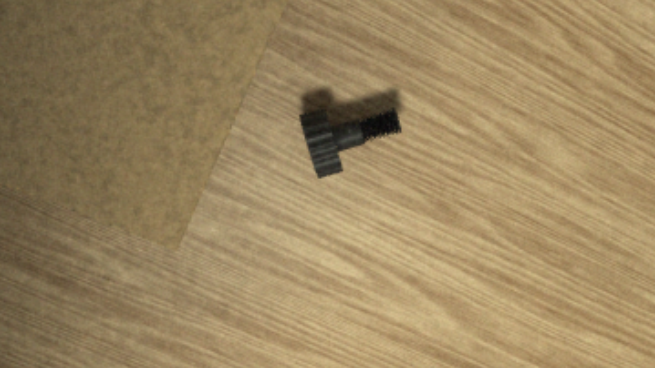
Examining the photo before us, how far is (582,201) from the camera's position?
338 mm

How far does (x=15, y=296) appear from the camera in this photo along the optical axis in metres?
0.335

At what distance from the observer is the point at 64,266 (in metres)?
0.332

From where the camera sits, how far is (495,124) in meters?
0.325

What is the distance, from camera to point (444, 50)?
1.030 ft

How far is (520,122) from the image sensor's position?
326mm

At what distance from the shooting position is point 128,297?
0.338 m

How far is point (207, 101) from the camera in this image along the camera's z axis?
0.770 feet

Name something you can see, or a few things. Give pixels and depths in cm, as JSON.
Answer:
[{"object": "bolt", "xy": [342, 137], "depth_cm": 30.5}, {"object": "box", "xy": [95, 20], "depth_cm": 22.5}]
